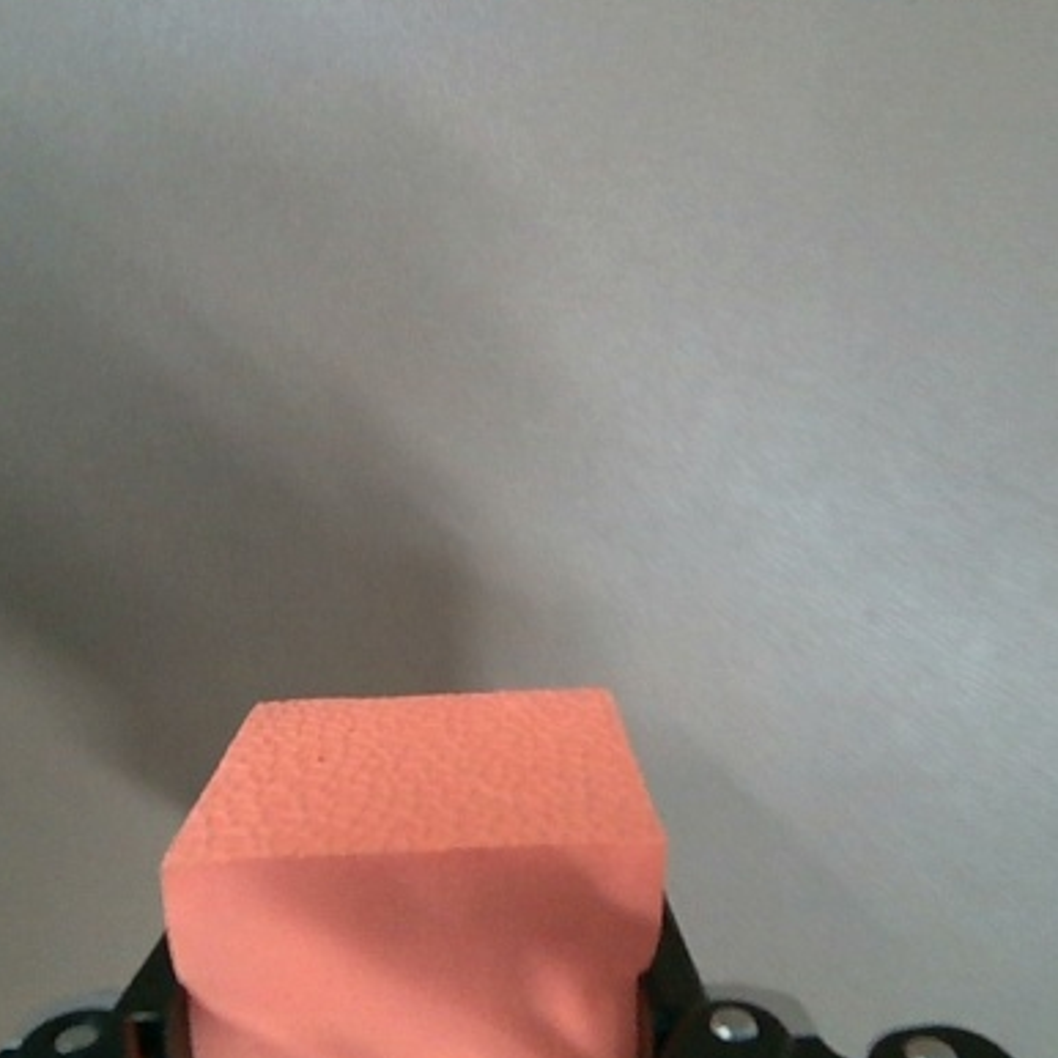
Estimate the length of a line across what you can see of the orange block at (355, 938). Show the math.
Physical span ≈ 5.8 cm
Edge pixels: (171, 938), (656, 938)
Apparent span = 656 - 171 = 485 px
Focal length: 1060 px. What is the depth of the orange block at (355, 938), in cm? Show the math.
Depth = focal length × physical span / apparent span = 1060 × 5.8 / 485 = 12.7 cm
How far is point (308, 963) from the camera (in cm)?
12.5
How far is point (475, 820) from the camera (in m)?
0.129
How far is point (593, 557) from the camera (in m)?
0.229
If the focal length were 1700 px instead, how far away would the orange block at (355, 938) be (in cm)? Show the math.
Depth = focal length × physical span / apparent span = 1700 × 5.8 / 485 = 20.3 cm
